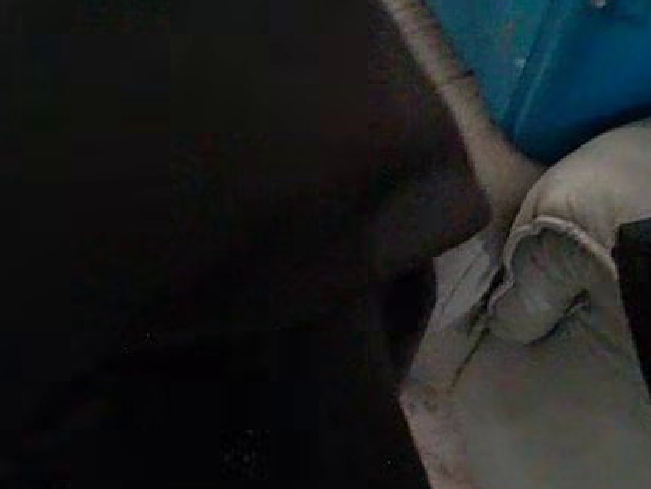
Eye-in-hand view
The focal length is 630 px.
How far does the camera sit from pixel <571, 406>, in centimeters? 40.1 centimeters
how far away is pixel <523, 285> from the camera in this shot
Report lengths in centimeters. 39.1 centimeters
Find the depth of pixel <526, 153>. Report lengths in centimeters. 41.1 centimeters
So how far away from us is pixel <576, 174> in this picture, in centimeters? 33.8 centimeters
